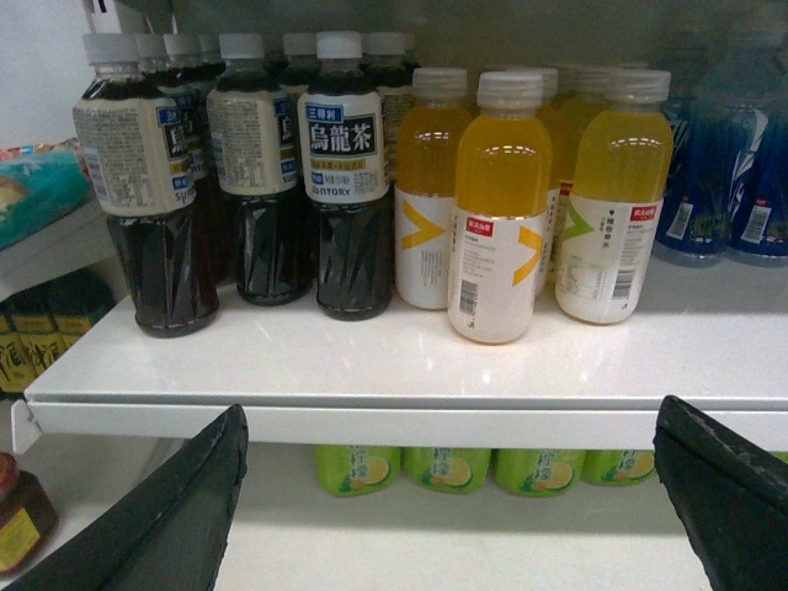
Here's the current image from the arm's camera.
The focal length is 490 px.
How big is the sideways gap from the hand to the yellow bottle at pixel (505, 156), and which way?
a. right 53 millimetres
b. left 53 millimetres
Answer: a. right 53 millimetres
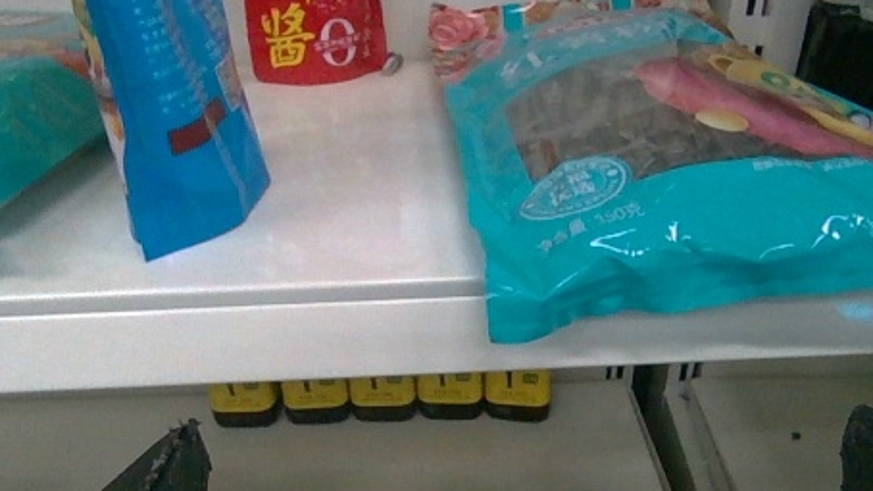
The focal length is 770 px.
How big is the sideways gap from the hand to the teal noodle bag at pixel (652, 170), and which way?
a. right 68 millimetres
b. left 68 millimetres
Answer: a. right 68 millimetres
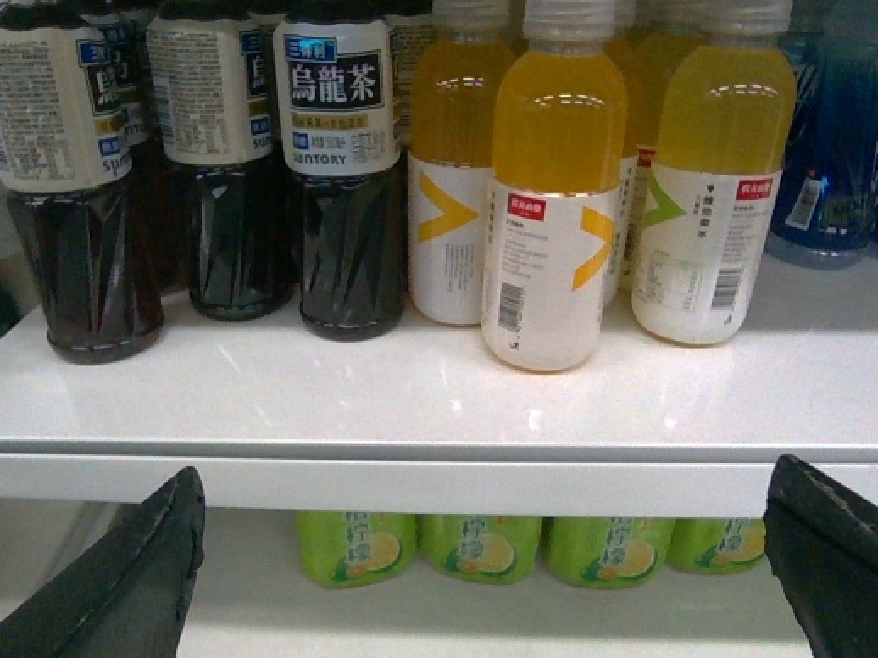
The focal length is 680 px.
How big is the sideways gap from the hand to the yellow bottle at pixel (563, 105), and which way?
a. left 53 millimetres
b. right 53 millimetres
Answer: b. right 53 millimetres
